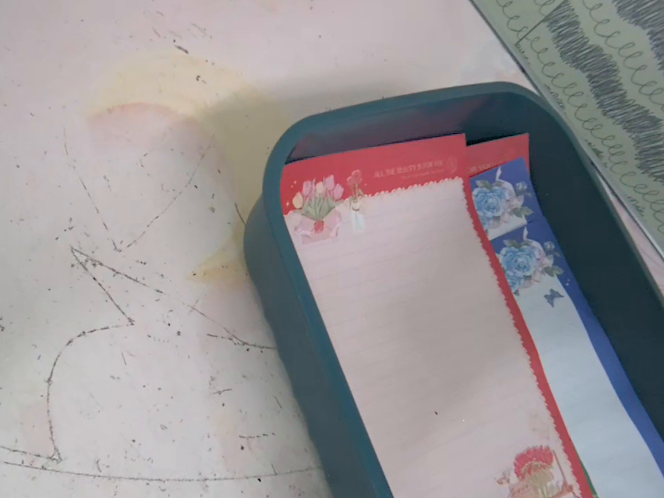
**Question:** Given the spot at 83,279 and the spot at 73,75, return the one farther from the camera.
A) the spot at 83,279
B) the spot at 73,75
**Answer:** B

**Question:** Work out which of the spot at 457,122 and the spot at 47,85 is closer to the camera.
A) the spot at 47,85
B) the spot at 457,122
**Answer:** A

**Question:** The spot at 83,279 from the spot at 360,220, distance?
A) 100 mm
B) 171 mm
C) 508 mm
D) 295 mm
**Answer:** B

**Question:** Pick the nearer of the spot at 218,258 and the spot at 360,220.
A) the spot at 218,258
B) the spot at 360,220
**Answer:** A

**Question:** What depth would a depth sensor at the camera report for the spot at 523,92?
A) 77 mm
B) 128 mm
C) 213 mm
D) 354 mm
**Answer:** D

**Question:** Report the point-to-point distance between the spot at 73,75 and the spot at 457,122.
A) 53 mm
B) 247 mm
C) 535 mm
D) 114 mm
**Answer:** B

